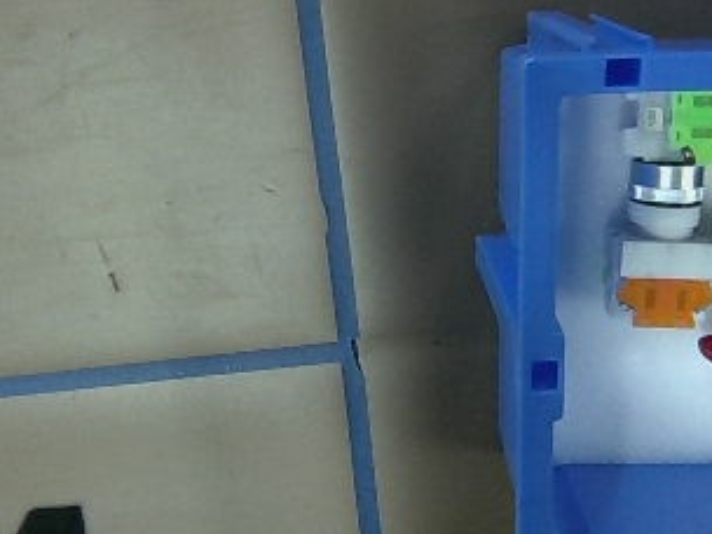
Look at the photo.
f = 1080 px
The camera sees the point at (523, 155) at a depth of 13 inches.
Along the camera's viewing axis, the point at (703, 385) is 18 inches out.
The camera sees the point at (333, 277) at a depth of 19 inches.
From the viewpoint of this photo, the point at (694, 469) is 18 inches away.
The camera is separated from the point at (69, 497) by 20 inches.
